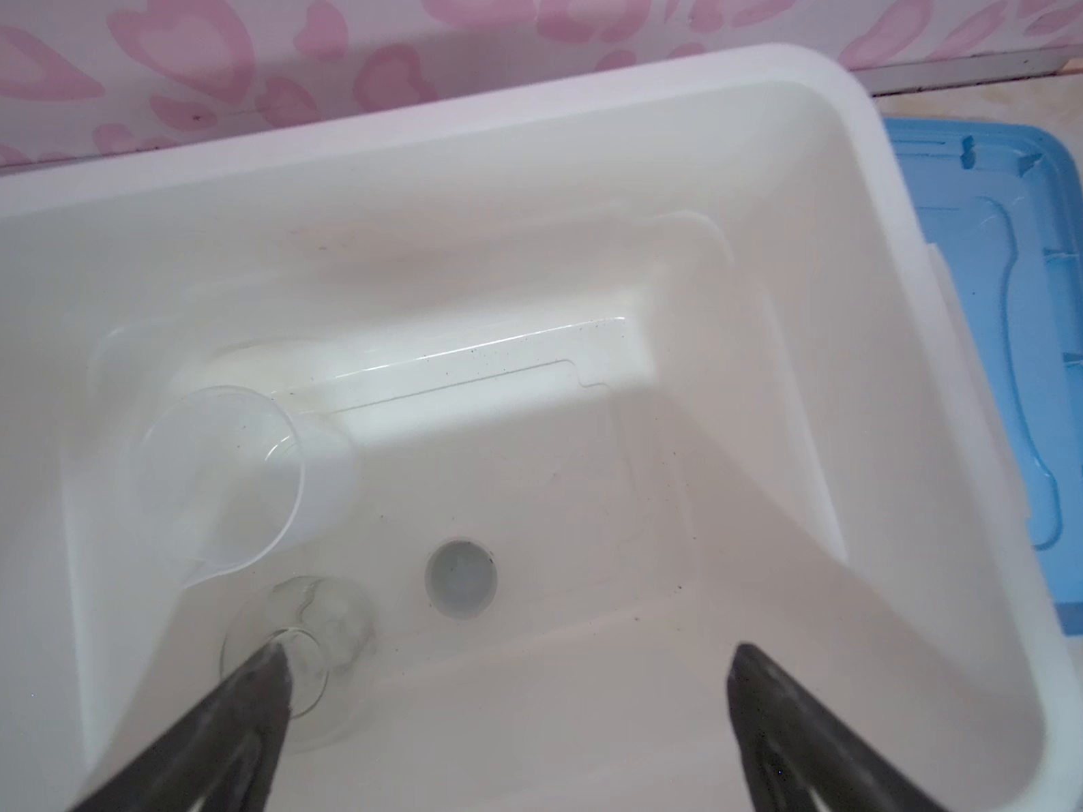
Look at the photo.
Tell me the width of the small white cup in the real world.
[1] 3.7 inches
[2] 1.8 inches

2

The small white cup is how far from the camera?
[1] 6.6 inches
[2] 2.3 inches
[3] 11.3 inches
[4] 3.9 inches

3

